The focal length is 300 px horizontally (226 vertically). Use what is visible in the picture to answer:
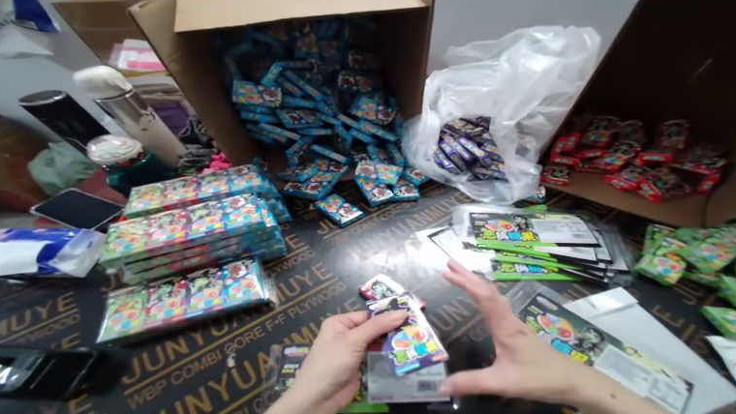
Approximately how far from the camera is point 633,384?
32.2cm

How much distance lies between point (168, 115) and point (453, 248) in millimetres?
654

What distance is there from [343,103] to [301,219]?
0.330 m

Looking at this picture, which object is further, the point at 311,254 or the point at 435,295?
the point at 311,254

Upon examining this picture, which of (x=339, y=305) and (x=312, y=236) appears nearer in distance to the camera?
(x=339, y=305)

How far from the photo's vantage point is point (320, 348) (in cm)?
26.1

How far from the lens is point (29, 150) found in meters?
1.464

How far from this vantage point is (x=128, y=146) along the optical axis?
0.522 meters

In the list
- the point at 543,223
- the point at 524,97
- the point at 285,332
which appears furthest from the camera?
the point at 543,223

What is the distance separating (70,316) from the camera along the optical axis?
428 mm

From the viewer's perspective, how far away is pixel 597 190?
55.5 cm

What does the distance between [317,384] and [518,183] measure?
0.469 m

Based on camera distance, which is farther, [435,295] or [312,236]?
[312,236]

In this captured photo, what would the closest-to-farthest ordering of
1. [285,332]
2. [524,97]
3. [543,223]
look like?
1. [285,332]
2. [524,97]
3. [543,223]

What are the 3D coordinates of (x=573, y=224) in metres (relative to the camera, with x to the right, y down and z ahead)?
(0.339, 0.039, 0.488)

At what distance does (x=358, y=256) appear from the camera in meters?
0.471

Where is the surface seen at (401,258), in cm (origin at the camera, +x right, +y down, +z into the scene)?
(5.2, 10.6, 46.3)

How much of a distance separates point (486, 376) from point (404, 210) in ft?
1.183

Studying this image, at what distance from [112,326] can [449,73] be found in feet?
2.349

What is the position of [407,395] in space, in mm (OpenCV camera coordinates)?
(42, 264, 315)

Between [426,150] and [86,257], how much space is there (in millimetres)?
585

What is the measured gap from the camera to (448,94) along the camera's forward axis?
561mm

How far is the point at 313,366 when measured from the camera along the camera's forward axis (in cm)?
24.7
